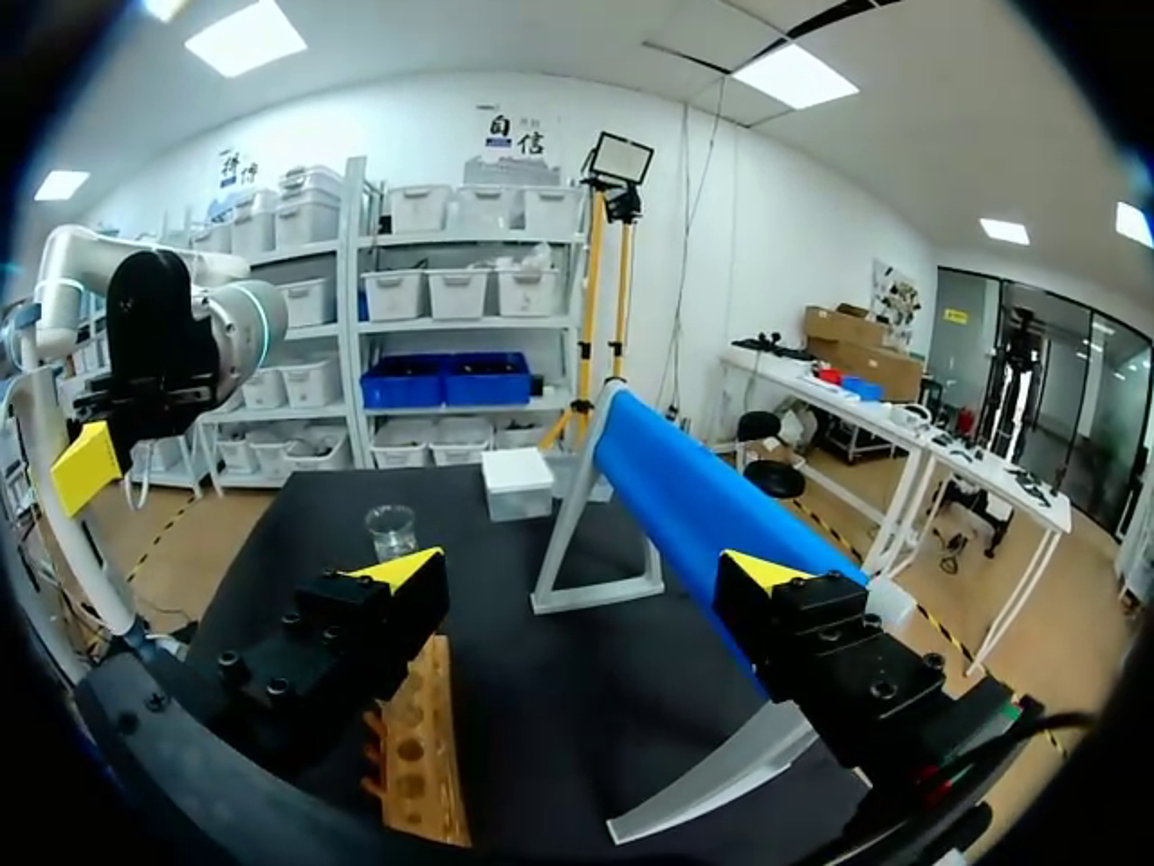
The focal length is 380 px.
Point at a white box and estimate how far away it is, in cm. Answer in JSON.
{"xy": [518, 486], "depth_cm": 56.8}
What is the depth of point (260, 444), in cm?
155.5
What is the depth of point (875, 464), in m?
2.56
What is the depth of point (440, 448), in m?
1.84
